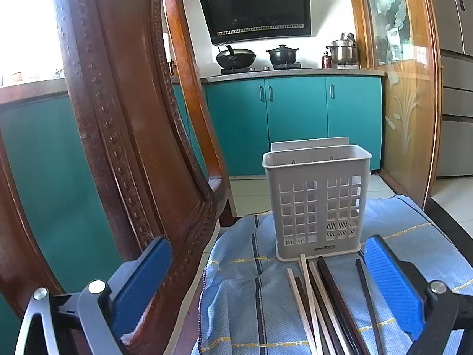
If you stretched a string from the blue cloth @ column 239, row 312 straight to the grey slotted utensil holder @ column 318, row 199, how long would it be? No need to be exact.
18 centimetres
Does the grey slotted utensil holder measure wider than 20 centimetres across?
nope
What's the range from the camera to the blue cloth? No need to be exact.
25 centimetres
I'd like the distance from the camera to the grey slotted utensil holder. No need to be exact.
31 centimetres
